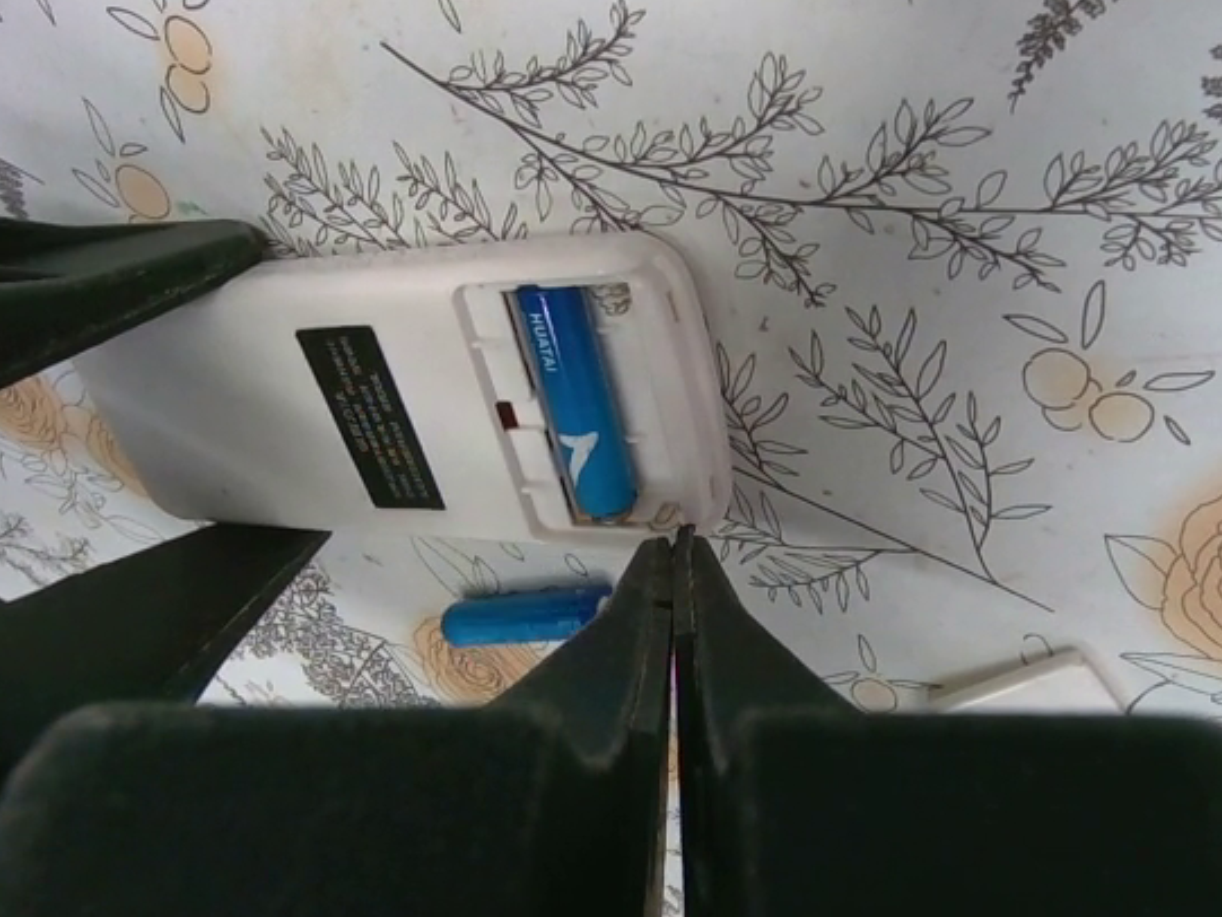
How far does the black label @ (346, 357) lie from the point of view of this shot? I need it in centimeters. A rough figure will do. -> The camera is 15 cm from the black label @ (346, 357).
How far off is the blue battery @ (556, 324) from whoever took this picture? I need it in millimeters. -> 135 mm.
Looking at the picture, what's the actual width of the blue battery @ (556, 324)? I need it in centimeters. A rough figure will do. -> roughly 1 cm
